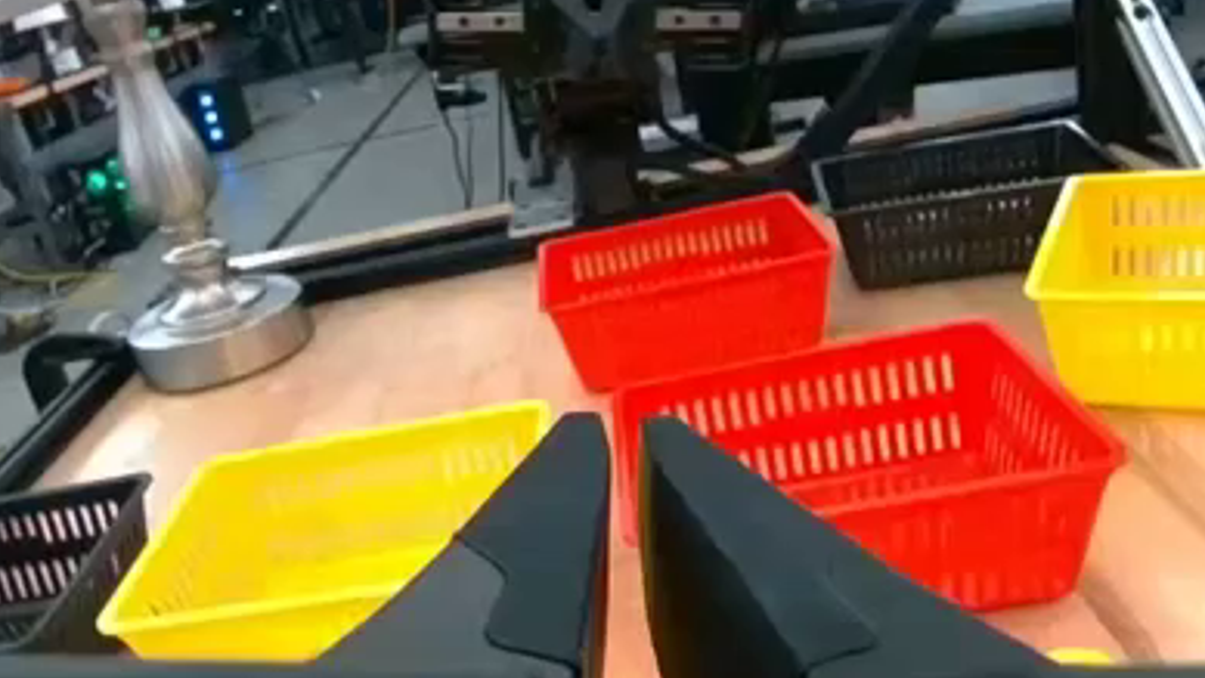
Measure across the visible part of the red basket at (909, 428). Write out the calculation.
Actual size ~ 17.2 cm
Opposite edges: (618, 396), (1102, 490)
Size in pixels = sqrt((1102 - 618)**2 + (490 - 396)**2) = 493 px
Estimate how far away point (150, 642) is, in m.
0.326
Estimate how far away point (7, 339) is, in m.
3.616
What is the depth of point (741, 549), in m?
0.073
